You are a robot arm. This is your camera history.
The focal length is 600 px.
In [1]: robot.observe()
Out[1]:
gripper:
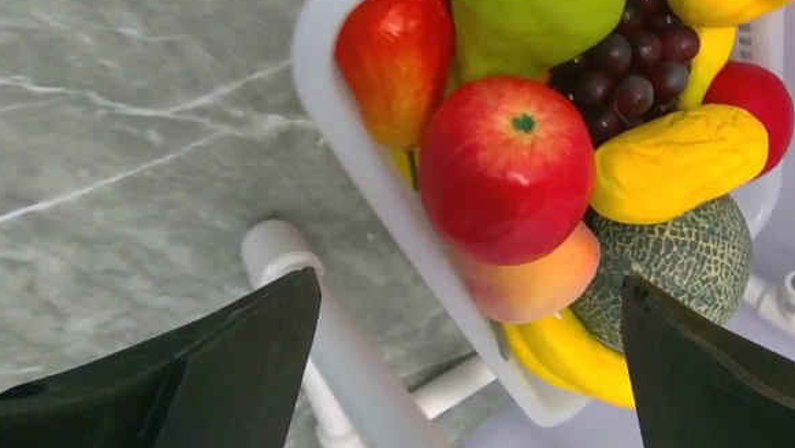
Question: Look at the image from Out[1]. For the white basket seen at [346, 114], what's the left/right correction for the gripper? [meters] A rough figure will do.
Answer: left by 0.05

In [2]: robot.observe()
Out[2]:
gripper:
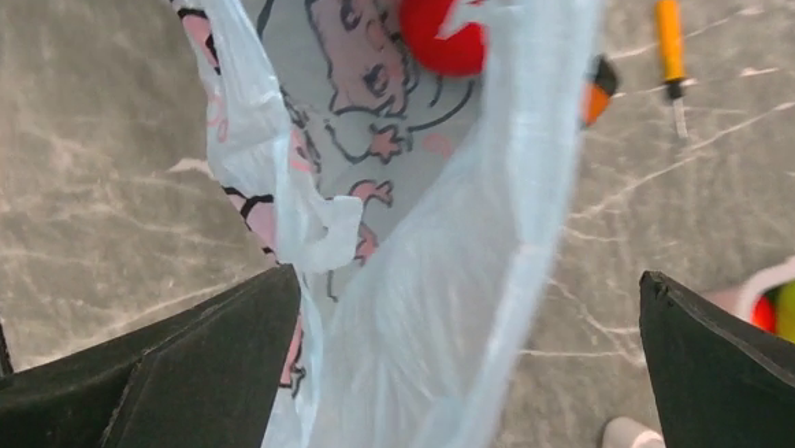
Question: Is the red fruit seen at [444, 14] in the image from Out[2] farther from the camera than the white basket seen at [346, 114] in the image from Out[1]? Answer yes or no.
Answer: Yes

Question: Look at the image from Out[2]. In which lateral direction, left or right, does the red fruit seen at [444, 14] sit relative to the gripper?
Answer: left

